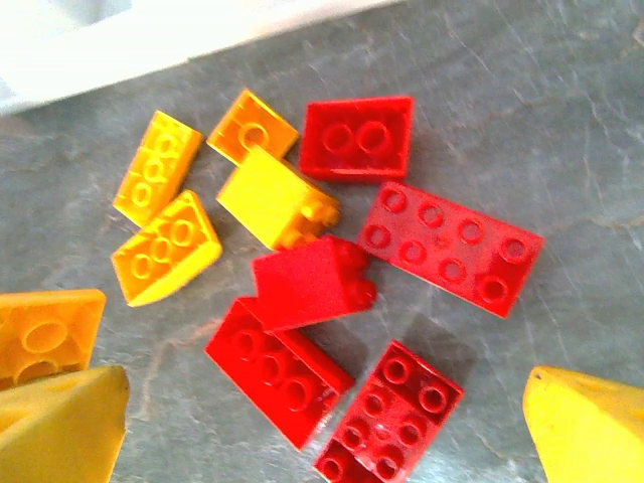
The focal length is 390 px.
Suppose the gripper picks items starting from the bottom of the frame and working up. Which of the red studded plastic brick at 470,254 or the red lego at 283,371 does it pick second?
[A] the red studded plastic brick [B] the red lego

A

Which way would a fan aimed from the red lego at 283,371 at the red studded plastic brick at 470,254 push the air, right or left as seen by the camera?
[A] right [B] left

A

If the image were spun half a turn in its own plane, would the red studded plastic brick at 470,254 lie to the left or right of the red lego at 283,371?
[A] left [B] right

A

